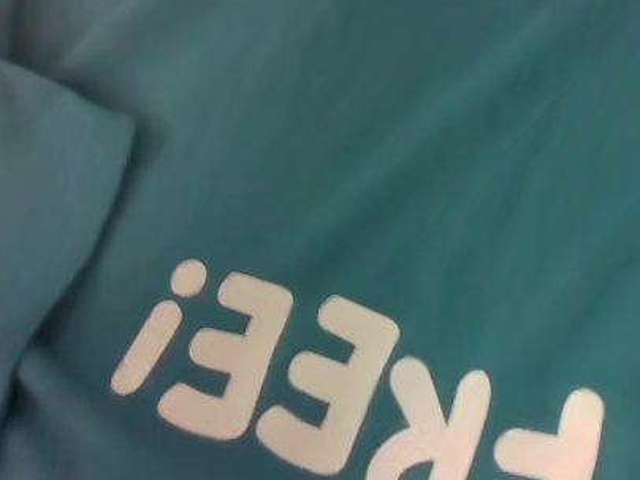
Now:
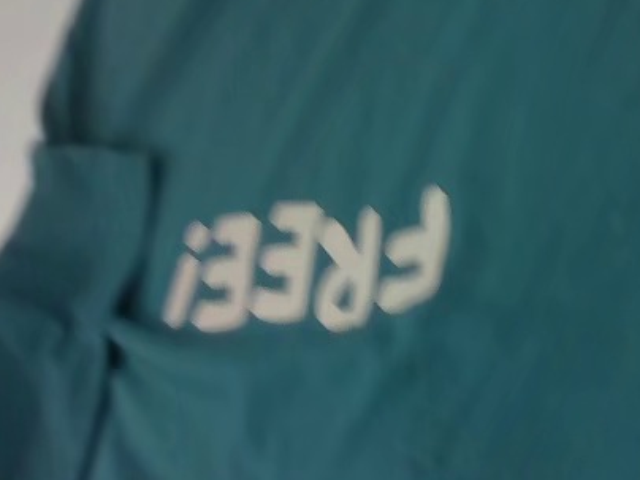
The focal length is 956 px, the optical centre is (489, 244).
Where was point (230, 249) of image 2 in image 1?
[239, 323]
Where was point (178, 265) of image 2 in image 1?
[153, 312]
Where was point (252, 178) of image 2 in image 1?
[296, 236]
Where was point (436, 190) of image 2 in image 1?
[589, 397]
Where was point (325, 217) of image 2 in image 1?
[405, 350]
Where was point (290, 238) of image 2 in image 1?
[342, 354]
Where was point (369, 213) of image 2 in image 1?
[480, 380]
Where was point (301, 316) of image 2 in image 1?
[337, 473]
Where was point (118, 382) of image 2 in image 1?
[17, 439]
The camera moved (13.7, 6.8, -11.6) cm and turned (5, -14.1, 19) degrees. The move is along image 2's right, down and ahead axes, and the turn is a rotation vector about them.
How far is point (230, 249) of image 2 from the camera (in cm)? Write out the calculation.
Match in image 1: (239, 323)
Lens distortion: small
With the camera's turn undone = (239, 323) rotated by (-5, 14.1, -19) degrees = (526, 441)
Shift in x = 526 - 230 = 296 px
Pixels from centre = 526 - 489 = 37 px
Depth = (focal length * move right - pixels from centre * move ahead) / shift = (956 * 13.7 - 37 * (-11.6)) / 296 = (13097.2 - (-429.2)) / 296 = 13526.4 / 296 = 45.7 cm
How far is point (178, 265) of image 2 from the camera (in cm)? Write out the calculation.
Match in image 1: (153, 312)
Lens distortion: small
With the camera's turn undone = (153, 312) rotated by (-5, 14.1, -19) degrees = (446, 455)
Shift in x = 446 - 178 = 268 px
Pixels from centre = 446 - 489 = -43 px
Depth = (focal length * move right - pixels from centre * move ahead) / shift = (956 * 13.7 - (-43) * (-11.6)) / 268 = (13097.2 - 498.8) / 268 = 12598.4 / 268 = 47.0 cm
